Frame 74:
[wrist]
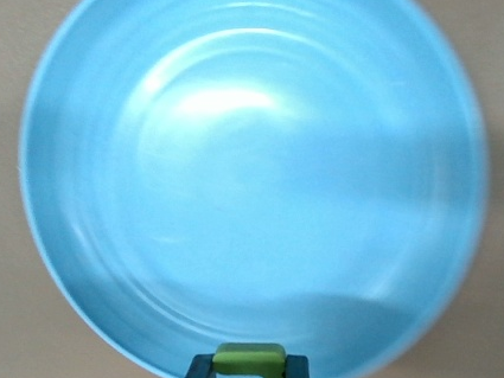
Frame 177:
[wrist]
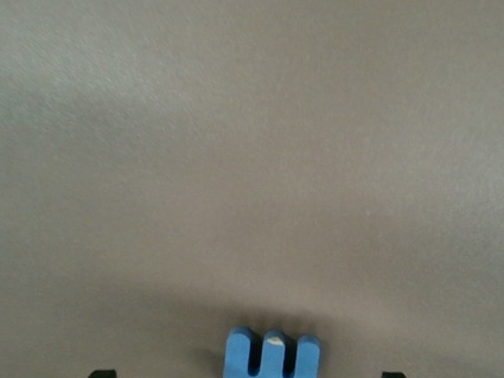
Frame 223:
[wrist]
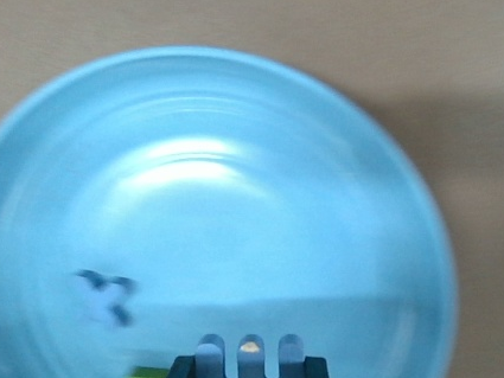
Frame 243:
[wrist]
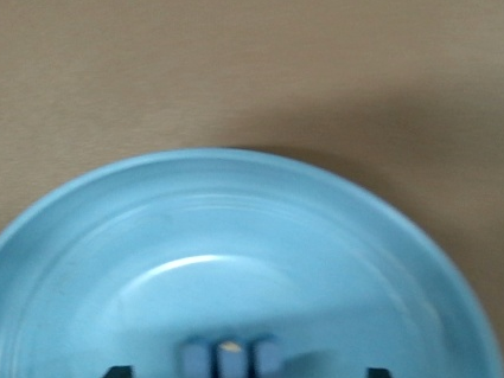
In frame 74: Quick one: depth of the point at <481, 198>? 179 mm from the camera.
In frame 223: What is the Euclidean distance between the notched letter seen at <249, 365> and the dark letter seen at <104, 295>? Best guess: 81 mm.
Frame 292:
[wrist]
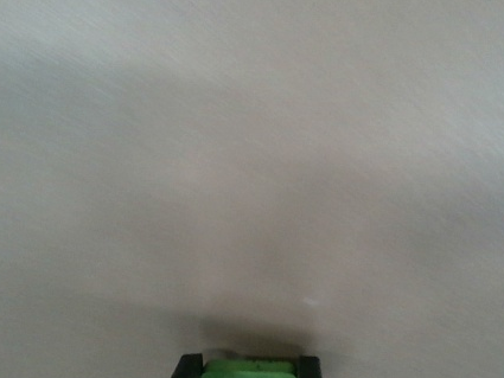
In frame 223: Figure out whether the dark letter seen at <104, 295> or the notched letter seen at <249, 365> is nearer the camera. the notched letter
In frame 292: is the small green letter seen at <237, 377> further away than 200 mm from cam No.
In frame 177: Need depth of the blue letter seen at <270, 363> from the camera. Roughly 174 mm from the viewpoint.
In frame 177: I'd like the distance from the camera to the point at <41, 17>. 182 mm or so.
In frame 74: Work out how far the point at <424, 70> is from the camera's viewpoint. I'd estimate 183 mm.
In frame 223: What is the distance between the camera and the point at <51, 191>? It's about 194 mm away.
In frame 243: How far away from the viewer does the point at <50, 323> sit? Somewhere near 175 mm.
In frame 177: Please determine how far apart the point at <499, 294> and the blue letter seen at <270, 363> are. Approximately 94 mm.
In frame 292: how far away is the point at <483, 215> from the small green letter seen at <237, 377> Close to 95 mm.
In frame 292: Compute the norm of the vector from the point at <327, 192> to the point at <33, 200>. Approximately 98 mm.
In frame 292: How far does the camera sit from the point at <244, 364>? It's about 152 mm away.
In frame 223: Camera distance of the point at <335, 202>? Approximately 182 mm.
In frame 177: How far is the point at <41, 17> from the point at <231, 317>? Approximately 136 mm.
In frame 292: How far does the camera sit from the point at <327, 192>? Estimated at 148 mm.
